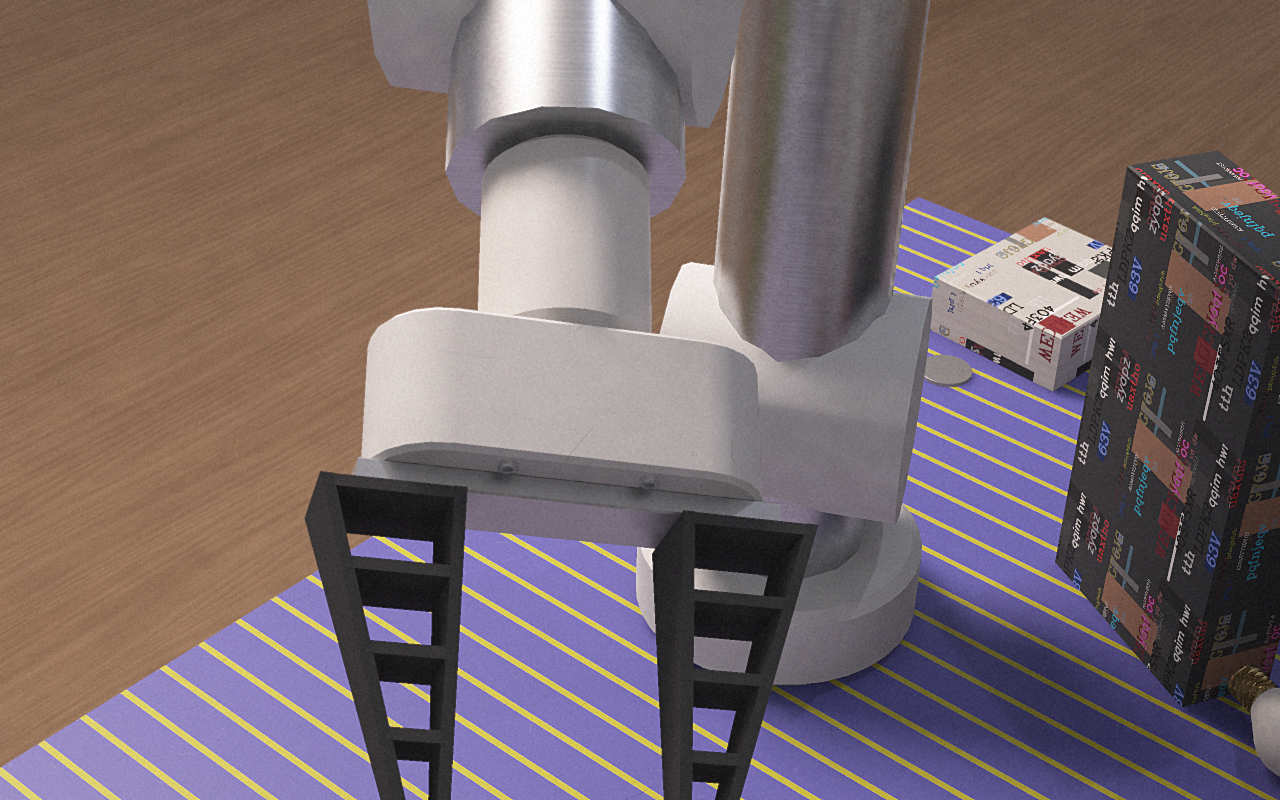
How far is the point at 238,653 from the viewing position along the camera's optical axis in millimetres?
753

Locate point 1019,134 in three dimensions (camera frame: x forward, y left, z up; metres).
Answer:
(2.721, -0.502, 0.351)

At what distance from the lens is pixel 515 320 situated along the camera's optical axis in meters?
0.488

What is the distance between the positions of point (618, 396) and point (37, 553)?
1560 millimetres

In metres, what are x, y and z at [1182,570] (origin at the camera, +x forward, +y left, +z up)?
(0.726, -0.191, -0.060)

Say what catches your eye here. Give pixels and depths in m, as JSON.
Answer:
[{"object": "box", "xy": [1184, 429], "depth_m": 0.709}]

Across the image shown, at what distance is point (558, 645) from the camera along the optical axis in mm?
762

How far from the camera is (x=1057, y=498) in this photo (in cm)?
84.7

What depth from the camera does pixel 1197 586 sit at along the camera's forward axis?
0.719 metres

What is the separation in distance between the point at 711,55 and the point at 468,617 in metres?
0.289

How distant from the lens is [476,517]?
488mm

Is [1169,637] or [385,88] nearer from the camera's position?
[1169,637]

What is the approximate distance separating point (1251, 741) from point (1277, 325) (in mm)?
165

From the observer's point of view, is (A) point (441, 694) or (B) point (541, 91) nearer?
(A) point (441, 694)

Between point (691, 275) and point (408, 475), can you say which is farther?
point (691, 275)

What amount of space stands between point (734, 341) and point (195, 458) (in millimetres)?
1451

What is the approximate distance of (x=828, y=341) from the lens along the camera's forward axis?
2.272ft

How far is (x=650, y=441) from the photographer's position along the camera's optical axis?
0.483 metres
